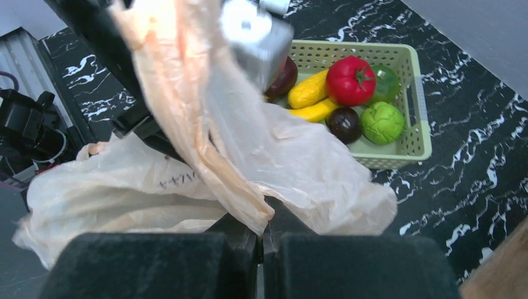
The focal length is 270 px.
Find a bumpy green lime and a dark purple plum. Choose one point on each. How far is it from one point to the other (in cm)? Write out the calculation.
Bumpy green lime: at (382, 123), depth ~ 42.8 cm
Dark purple plum: at (345, 123), depth ~ 43.7 cm
Offset in the image plane ~ 5.7 cm
Depth offset = 43.7 - 42.8 = 0.9 cm
Distance = sqrt(offset in the image plane**2 + depth offset**2) = sqrt(5.7**2 + 0.9**2) = 5.8 cm
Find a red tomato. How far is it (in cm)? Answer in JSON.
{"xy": [350, 79], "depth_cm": 41.8}
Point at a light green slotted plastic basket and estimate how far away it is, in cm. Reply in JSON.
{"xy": [419, 106], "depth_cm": 41.7}
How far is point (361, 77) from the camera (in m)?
0.42
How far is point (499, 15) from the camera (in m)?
0.48
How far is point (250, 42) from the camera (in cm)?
14.1
